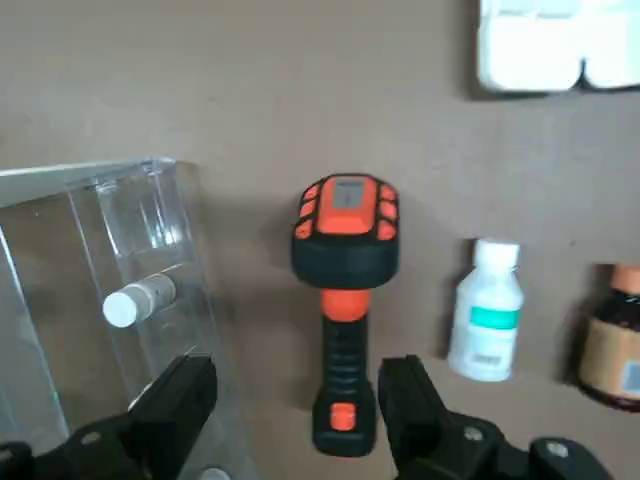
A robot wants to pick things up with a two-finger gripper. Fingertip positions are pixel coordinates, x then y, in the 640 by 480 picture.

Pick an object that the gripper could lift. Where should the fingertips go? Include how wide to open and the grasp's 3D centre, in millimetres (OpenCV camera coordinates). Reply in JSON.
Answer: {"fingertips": [[128, 270], [159, 324]], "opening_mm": 50, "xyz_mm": [-144, 43, 309]}

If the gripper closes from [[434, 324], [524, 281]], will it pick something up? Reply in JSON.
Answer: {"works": true}

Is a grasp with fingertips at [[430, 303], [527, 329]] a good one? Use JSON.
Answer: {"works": true}

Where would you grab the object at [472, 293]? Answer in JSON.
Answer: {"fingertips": [[438, 297], [523, 306]]}

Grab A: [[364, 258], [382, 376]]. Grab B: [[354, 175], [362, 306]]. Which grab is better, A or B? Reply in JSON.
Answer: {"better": "B", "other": "finger_hits_object"}

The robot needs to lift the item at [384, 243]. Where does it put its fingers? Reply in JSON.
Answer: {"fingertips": [[281, 246], [412, 250]]}

